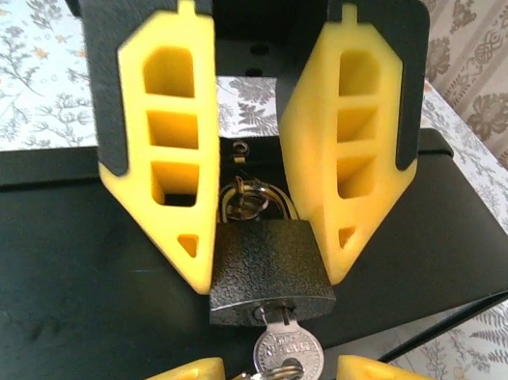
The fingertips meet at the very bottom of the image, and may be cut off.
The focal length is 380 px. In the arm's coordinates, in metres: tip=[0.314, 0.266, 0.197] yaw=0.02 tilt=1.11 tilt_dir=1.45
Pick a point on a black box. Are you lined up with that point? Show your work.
Black box: pixel (62, 289)
Going straight down, the gripper lands at: (281, 374)
Gap right in the image: about -0.059 m
Gap up in the image: about 0.021 m
Image right, in the arm's axes = (cos(yaw), sin(yaw)) = (cos(0.02), sin(0.02)) = (1.000, 0.020)
Image up, in the arm's axes = (-sin(yaw), cos(yaw)) = (-0.020, 1.000)
Move = gap right * image right + gap up * image up = -0.059 * (1.000, 0.020) + 0.021 * (-0.020, 1.000) = (-0.059, 0.020) m
Goal = tip + move = (0.314, 0.266) + (-0.059, 0.020) = (0.255, 0.286) m
Length of the move = sqrt((-0.059)^2 + 0.020^2) = 0.062 m
Lined up (within 0.02 m)? 0.062 >= 0.02, so no
